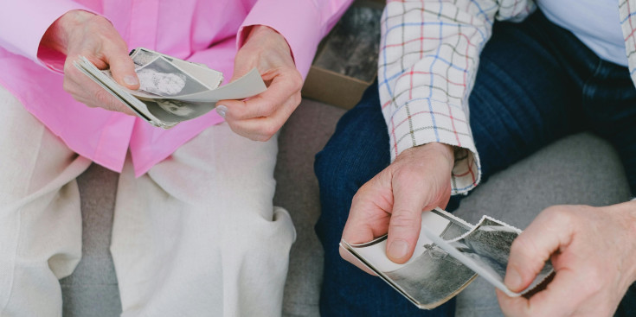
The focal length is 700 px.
The breadth of the shirt cuff at pixel x=437, y=130 is about 10.5 cm.
